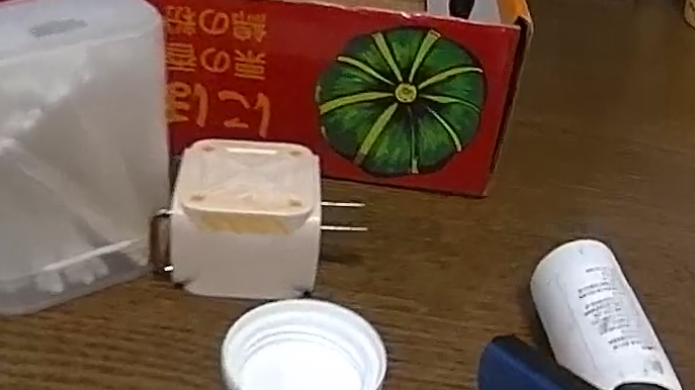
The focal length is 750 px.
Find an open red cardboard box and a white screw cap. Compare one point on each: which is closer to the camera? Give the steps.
Open red cardboard box: pixel (227, 68), depth: about 26.3 cm
White screw cap: pixel (301, 374), depth: about 17.8 cm
Depths: 17.8 < 26.3
Closer to the camera: white screw cap
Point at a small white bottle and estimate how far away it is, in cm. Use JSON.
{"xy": [601, 313], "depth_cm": 18.1}
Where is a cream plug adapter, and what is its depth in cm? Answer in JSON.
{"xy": [242, 231], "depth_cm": 21.1}
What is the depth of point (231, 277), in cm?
22.0
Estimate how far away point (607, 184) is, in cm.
28.5
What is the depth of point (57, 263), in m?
0.21
